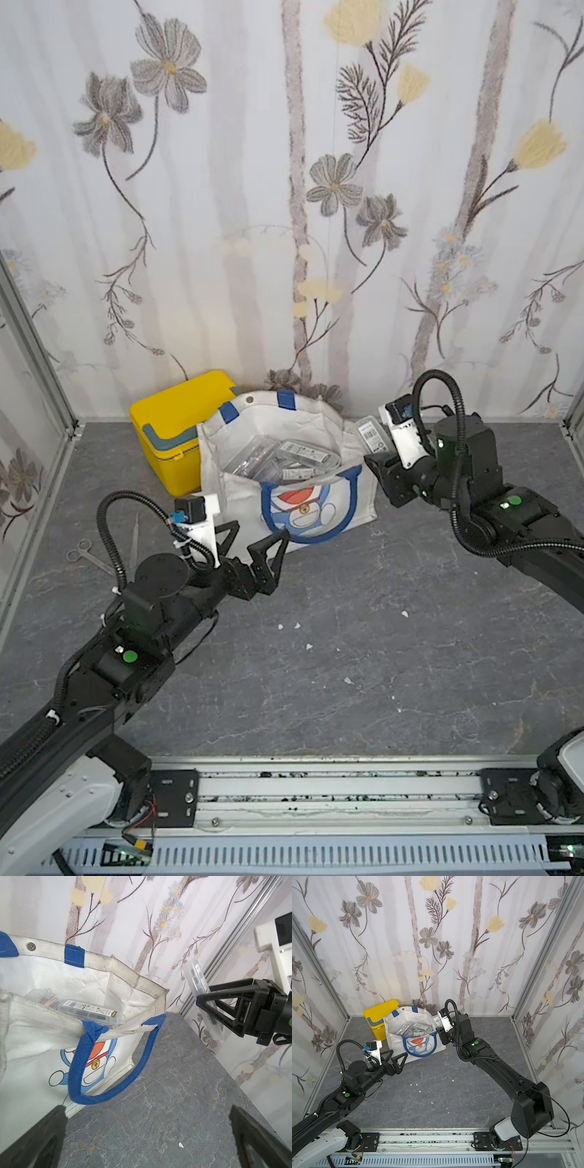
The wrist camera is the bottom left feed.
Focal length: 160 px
> Should the end effector go left or right so it's aligned with the blue handle near (82, 1068)? Reply in plain English.
Looks like left.
> How far away along the pointing direction is the blue handle near (82, 1068) from the gripper fingertips? Reply in plain English.
7.9 cm or so.
